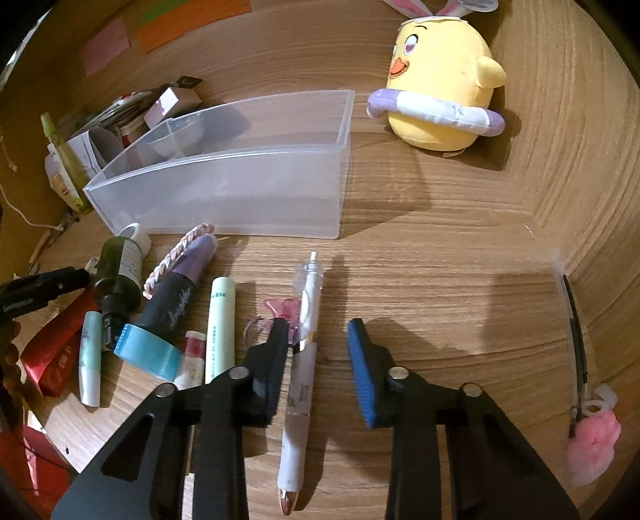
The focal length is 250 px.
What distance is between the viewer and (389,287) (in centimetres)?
14.7

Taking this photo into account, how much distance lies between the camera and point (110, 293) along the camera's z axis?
128 mm

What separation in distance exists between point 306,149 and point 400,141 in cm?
21.7

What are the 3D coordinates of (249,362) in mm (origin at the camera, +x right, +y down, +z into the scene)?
(-24, 35, 83)

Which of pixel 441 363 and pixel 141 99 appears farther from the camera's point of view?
pixel 141 99

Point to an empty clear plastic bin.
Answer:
[239,180]

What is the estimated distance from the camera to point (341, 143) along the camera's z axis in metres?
0.120

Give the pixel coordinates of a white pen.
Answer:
(302, 372)

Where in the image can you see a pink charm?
(591, 444)

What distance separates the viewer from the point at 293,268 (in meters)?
0.165

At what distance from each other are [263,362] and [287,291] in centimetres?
7.4

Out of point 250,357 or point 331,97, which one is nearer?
point 250,357

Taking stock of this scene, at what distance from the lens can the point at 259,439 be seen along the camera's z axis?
9.8cm

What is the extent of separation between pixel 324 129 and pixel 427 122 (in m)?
0.119

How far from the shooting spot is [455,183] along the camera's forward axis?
21.1 cm

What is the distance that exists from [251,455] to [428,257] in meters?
0.161

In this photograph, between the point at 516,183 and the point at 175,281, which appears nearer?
the point at 175,281

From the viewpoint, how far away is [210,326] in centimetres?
12.7

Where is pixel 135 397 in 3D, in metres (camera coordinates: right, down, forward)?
(-0.117, 0.086, 0.111)

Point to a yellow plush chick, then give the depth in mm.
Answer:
(440, 95), 168 mm

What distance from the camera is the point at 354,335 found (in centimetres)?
10.3
